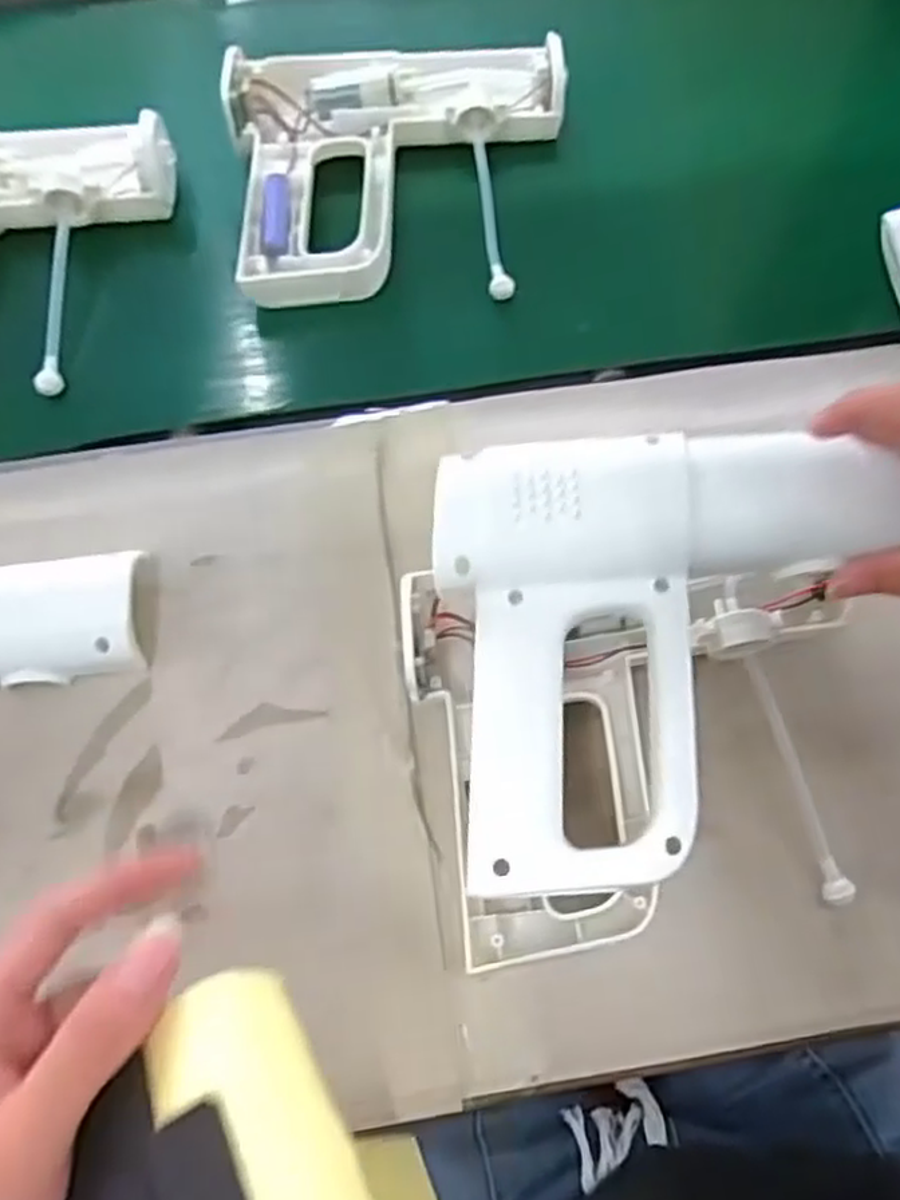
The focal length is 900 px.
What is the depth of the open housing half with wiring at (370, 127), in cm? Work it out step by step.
Edge pixels: (223, 114), (565, 114)
Physical size ≈ 21.2 cm
Apparent size = 565 − 223 = 342 px
Distance = focal length × physical size ÷ apparent size = 900 × 21.2 ÷ 342 = 55.8 cm
